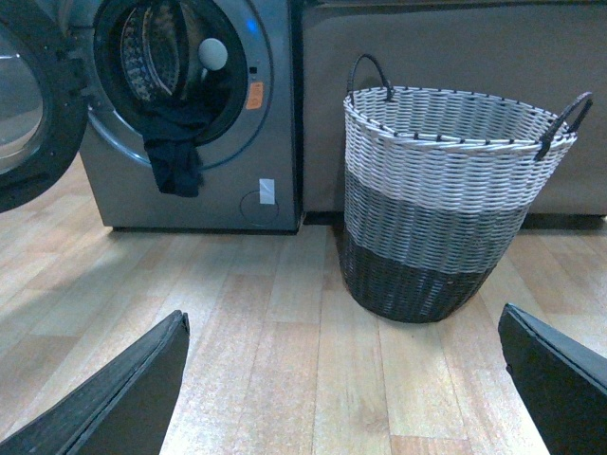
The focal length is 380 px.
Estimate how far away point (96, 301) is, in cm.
92.5
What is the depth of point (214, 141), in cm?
100.9
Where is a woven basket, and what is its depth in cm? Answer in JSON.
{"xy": [448, 166], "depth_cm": 64.2}
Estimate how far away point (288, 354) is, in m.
0.78
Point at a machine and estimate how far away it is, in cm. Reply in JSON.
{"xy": [251, 151], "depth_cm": 101.5}
